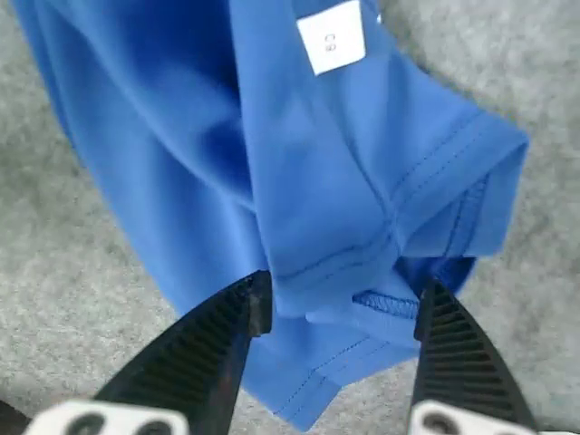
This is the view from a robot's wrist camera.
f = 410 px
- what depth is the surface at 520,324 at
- 19.6 cm
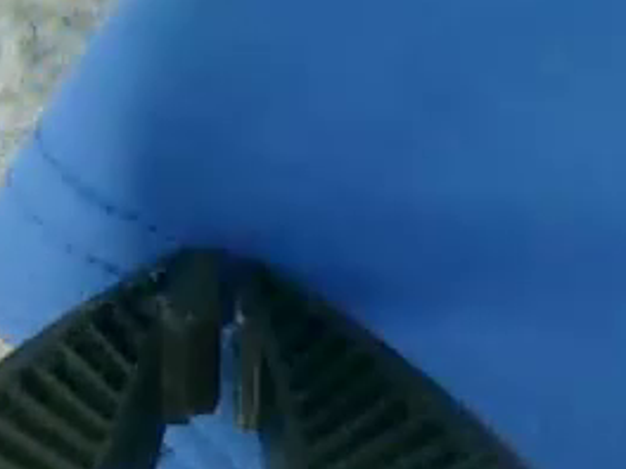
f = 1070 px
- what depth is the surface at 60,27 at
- 18.3 cm
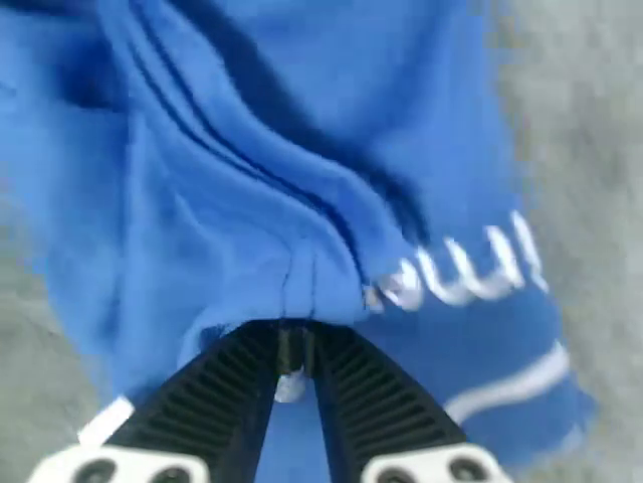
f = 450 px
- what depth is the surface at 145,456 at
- 7.4 cm
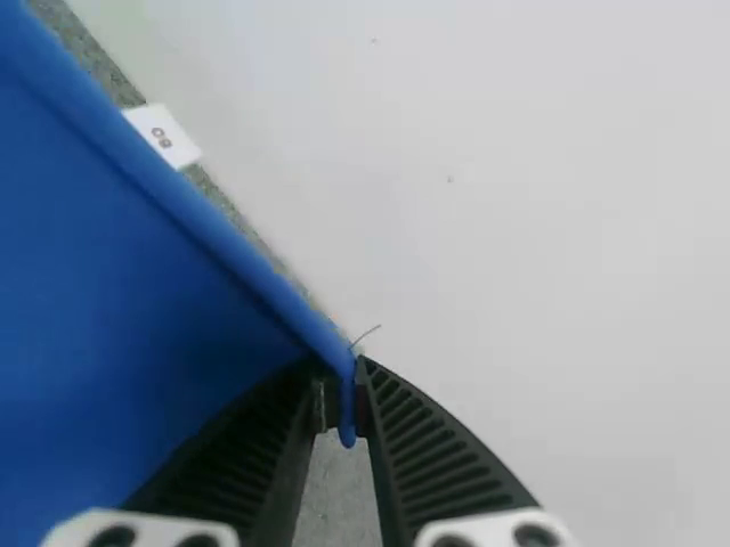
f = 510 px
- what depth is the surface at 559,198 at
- 27.8 cm
